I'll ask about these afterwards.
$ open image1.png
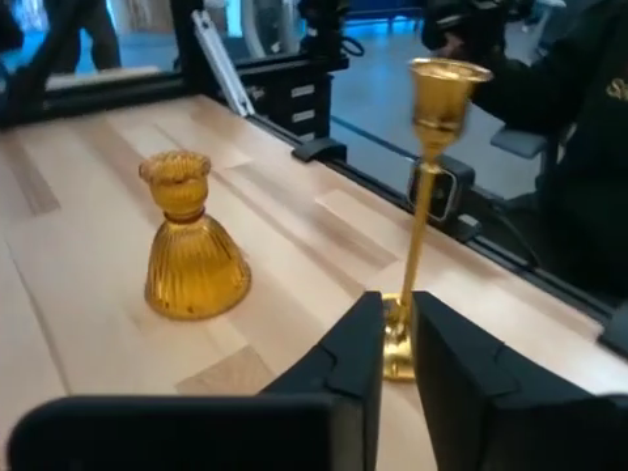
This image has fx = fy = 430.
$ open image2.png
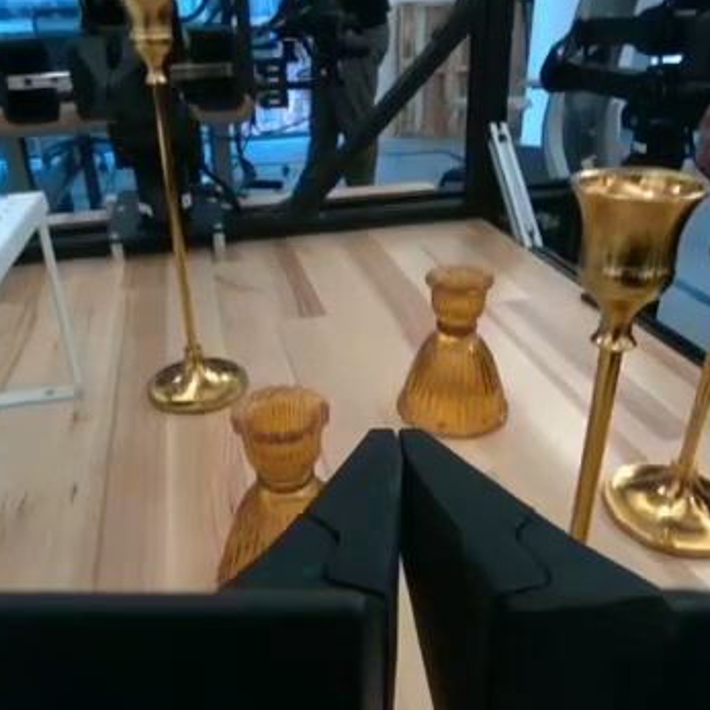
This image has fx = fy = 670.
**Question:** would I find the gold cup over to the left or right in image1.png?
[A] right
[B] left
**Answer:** B

